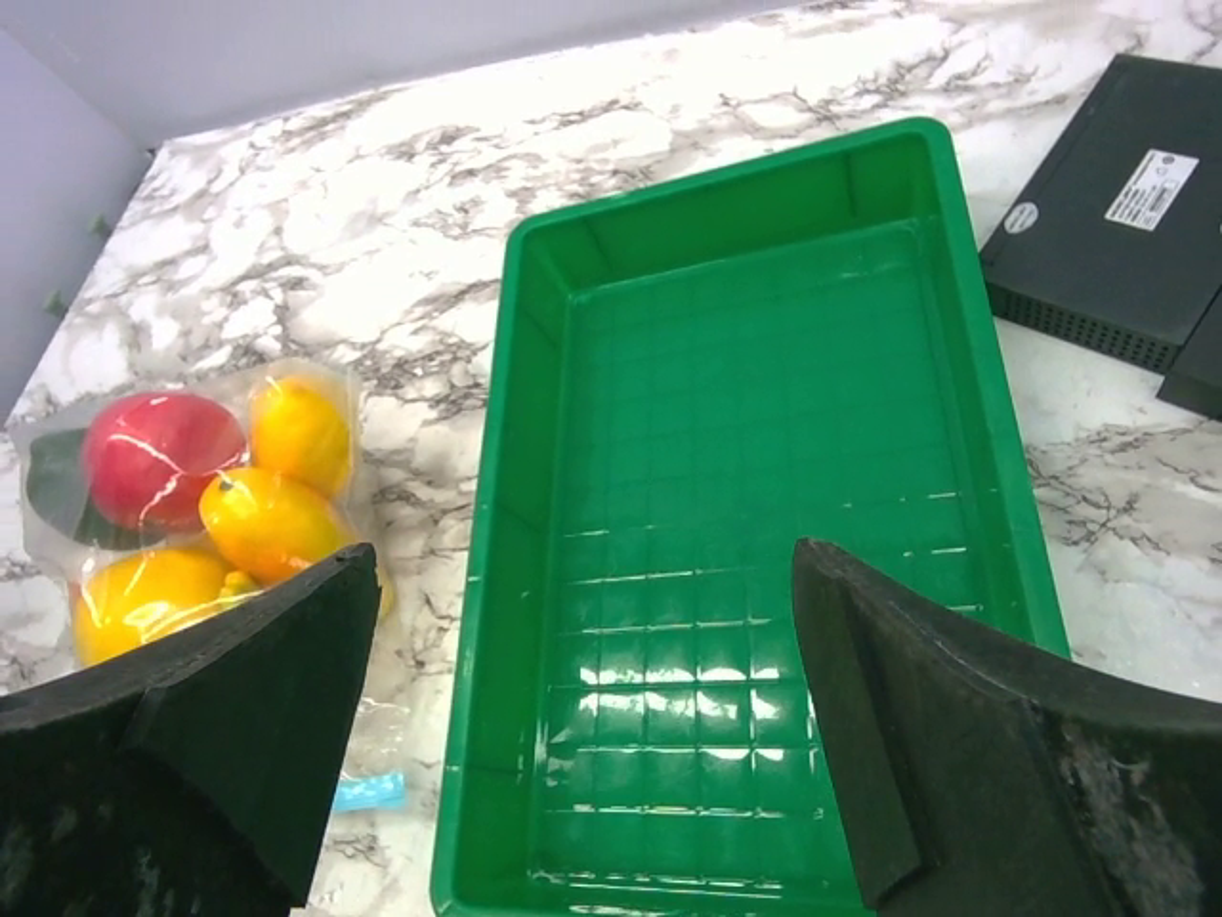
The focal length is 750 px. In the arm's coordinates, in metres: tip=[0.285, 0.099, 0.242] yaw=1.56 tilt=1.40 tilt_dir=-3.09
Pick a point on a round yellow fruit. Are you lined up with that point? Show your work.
Round yellow fruit: at (298, 425)
Where the gripper would land, going straight down: (785, 740)
Gap right in the picture ≈ -0.227 m
Gap up in the picture ≈ 0.164 m
Picture right, in the arm's axes = (cos(yaw), sin(yaw)) = (cos(1.56), sin(1.56)) = (0.011, 1.000)
Picture up, in the arm's axes = (-sin(yaw), cos(yaw)) = (-1.000, 0.011)
Move = gap right * picture right + gap up * picture up = -0.227 * (0.011, 1.000) + 0.164 * (-1.000, 0.011) = (-0.166, -0.225) m
Goal = tip + move = (0.285, 0.099) + (-0.166, -0.225) = (0.119, -0.126) m
Length of the move = sqrt((-0.166)^2 + (-0.225)^2) = 0.280 m
Lined up (within 0.02 m)? 0.280 >= 0.02, so no
